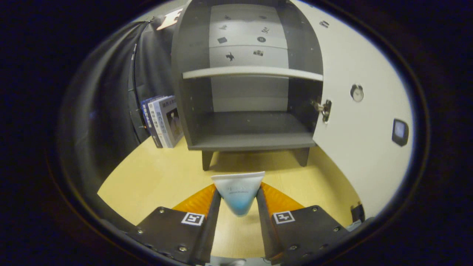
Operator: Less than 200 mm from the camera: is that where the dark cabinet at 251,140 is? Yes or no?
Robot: No
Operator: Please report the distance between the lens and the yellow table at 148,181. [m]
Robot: ~0.319 m
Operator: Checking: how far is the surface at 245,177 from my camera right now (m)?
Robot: ~0.118 m
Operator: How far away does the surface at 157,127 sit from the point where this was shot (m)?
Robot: ~0.452 m
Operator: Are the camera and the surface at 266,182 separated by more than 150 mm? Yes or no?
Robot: Yes
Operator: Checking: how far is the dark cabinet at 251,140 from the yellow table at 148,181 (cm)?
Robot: ~40.2 cm
